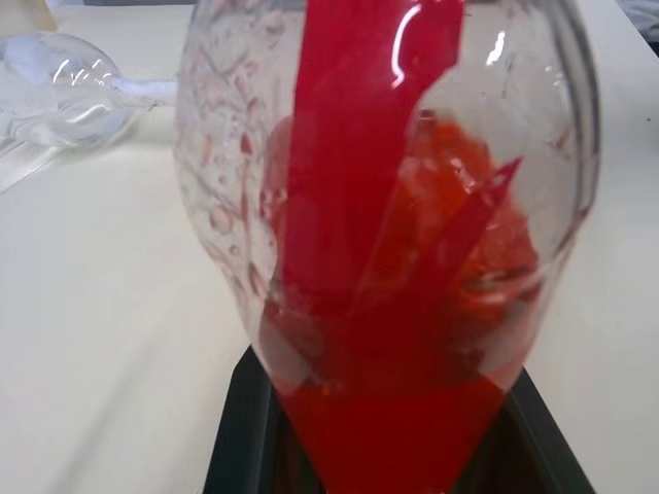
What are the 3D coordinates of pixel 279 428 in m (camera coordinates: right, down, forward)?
(-0.007, 0.027, 0.060)

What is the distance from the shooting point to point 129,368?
156 millimetres

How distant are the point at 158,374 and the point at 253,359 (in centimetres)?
10.3

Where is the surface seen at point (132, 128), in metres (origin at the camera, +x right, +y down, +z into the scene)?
(-0.134, -0.083, 0.275)

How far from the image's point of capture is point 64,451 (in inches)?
5.32

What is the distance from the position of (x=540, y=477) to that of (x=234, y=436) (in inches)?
1.71

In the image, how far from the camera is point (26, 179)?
250 millimetres

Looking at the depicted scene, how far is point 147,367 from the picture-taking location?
0.156 metres

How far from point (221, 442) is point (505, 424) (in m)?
0.044

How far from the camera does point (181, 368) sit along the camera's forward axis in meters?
0.155

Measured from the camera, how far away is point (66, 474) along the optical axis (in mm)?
130

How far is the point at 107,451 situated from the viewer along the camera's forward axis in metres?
0.135

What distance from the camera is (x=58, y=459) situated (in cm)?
13.3

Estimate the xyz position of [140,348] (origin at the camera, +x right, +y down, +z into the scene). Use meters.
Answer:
(-0.076, 0.040, 0.162)

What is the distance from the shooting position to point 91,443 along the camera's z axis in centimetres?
13.7
